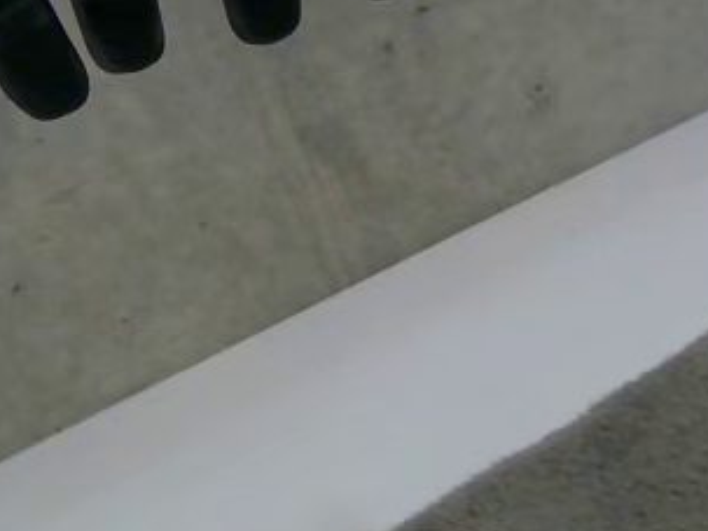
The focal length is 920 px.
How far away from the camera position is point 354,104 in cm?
68.8

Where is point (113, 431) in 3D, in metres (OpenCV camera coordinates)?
(-0.152, 0.106, 0.585)

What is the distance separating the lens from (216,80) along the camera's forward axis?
651 mm

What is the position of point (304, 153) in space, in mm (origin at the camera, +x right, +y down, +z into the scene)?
(-34, -80, 678)

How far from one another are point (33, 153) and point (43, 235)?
5.3 cm

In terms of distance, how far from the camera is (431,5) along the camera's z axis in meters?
0.704

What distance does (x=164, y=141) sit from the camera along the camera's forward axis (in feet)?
2.106

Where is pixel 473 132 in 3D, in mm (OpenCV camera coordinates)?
(94, -103, 725)

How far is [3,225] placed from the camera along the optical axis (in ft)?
2.000

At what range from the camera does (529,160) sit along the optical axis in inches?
29.32

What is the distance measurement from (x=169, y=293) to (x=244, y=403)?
140mm

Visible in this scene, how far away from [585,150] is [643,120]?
6.5cm

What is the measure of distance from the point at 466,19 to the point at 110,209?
303 millimetres

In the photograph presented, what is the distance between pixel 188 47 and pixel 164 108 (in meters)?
0.044

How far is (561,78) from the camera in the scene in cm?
74.9

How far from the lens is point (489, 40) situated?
28.47 inches

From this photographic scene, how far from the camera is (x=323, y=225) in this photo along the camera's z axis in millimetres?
687
